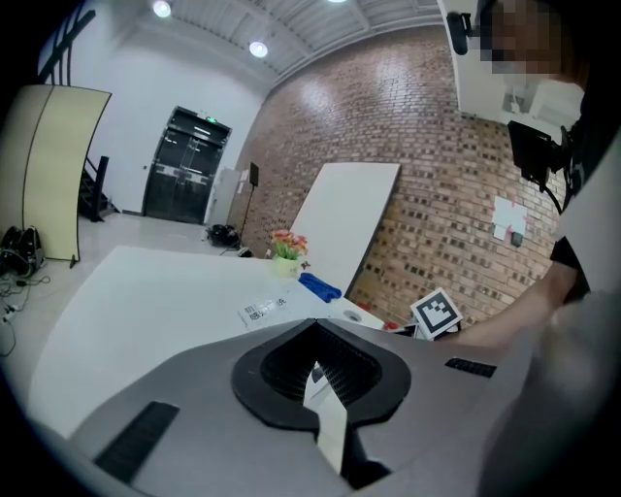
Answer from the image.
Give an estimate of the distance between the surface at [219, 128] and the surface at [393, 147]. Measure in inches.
200.9 in
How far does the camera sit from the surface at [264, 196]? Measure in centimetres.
258.8 cm
